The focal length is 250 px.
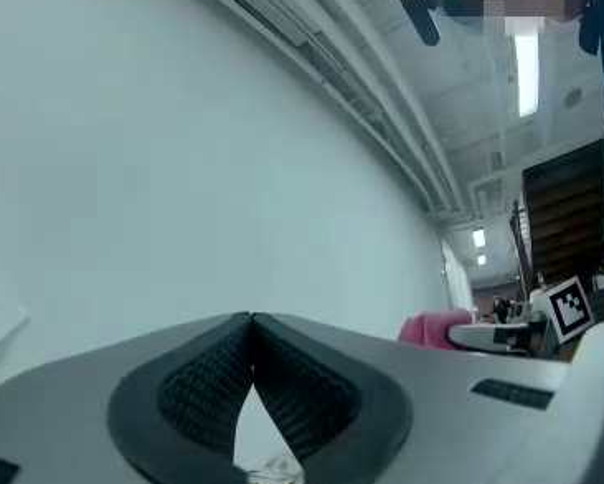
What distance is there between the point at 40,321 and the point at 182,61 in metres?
0.872

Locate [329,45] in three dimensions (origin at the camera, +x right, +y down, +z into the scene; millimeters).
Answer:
(206, -1122, 1180)

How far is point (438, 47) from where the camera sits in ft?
4.563

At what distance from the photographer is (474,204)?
3.306m

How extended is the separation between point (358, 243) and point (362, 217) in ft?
0.667

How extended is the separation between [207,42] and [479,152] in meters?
3.044

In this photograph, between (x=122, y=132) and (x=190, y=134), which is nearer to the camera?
(x=122, y=132)

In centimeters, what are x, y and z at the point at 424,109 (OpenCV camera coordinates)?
(116.2, -113.5, 199.6)

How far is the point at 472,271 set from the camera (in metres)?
4.799

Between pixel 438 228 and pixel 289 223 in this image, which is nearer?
pixel 289 223

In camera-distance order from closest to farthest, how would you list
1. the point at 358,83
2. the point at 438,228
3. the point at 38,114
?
the point at 38,114 < the point at 358,83 < the point at 438,228

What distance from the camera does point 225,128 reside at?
0.771 m

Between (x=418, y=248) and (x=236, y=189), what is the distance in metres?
2.267

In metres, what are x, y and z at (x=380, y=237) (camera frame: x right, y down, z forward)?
(0.534, -0.025, 1.713)

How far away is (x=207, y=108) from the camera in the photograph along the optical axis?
71.8 centimetres

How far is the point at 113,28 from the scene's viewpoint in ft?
1.442

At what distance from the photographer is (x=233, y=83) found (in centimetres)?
83.9

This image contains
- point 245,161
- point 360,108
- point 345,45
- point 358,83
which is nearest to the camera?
point 245,161

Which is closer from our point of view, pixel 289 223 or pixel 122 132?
pixel 122 132

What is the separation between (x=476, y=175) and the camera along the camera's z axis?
9.798ft

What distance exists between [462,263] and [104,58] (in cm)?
578.5

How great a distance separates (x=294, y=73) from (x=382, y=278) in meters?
1.370

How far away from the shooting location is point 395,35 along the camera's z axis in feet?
4.365
